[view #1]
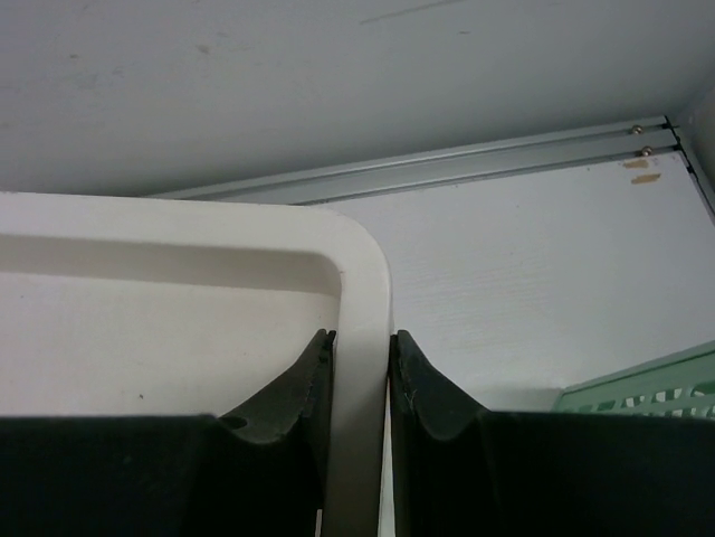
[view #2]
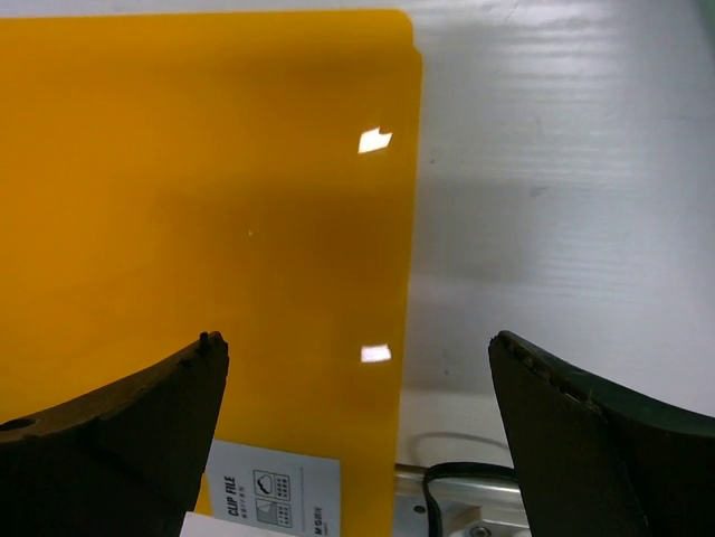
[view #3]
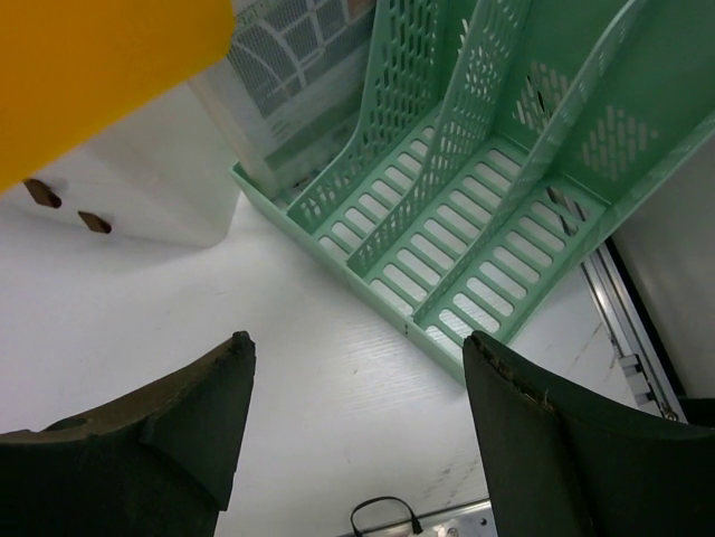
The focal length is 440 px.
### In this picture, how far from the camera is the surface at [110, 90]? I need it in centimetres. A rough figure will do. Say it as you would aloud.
twenty centimetres

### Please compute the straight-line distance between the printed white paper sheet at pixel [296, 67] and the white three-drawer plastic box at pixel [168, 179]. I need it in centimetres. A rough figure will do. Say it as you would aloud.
fifteen centimetres

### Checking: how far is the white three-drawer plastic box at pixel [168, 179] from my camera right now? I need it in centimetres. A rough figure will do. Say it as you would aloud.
thirty-nine centimetres

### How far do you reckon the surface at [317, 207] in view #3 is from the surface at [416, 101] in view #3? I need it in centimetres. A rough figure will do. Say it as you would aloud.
sixteen centimetres

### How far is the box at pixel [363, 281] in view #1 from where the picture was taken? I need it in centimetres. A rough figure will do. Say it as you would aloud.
thirteen centimetres

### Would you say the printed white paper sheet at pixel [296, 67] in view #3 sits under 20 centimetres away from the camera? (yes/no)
no

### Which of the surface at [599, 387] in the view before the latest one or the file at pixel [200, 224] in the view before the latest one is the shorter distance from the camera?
the surface at [599, 387] in the view before the latest one

